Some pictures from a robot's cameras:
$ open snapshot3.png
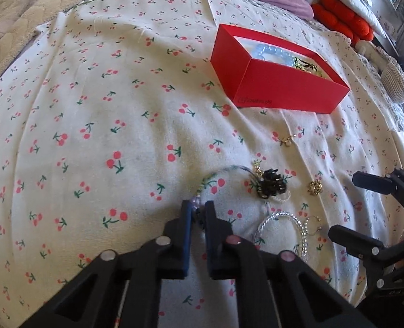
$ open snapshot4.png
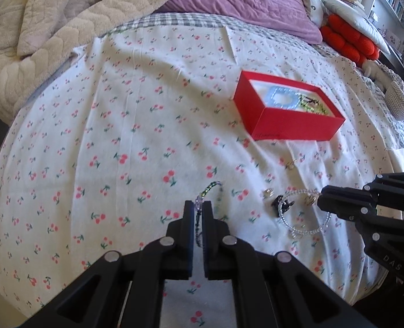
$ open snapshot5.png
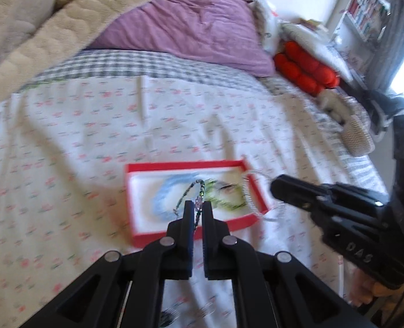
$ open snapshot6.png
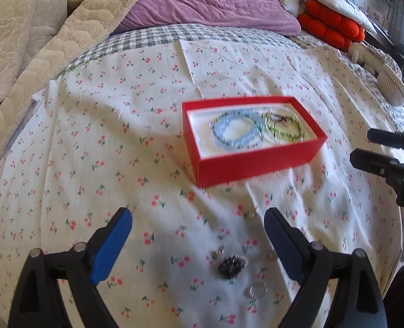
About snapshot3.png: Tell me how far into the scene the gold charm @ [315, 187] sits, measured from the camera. Close to 15 cm.
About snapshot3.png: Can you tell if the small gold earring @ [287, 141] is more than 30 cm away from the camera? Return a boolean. False
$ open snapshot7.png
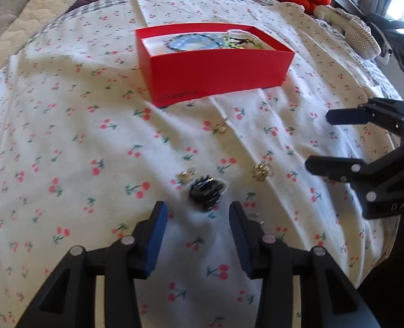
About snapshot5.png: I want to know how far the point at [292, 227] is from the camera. Close to 29 cm.
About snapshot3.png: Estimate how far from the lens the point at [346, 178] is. I'd estimate 17 cm.
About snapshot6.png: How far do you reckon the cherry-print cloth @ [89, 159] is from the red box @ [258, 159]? approx 22 cm
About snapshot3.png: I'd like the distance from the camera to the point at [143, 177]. The point at [143, 177] sits about 12 cm away.
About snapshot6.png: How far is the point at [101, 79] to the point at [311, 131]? Straight line: 39 cm.
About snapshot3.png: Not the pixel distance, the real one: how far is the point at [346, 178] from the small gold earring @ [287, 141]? Looks like 10 cm.
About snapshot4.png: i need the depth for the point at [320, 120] Estimated at 22 cm.
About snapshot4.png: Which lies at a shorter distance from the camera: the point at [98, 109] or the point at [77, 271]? Going with the point at [77, 271].
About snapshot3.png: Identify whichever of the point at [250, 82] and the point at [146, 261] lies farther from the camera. I'd go with the point at [250, 82].
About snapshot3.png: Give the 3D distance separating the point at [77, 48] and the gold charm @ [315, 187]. About 36 cm, straight-line.
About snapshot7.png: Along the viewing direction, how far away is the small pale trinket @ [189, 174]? 14 cm.
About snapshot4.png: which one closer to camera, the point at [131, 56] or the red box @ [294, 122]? The red box @ [294, 122] sits closer.
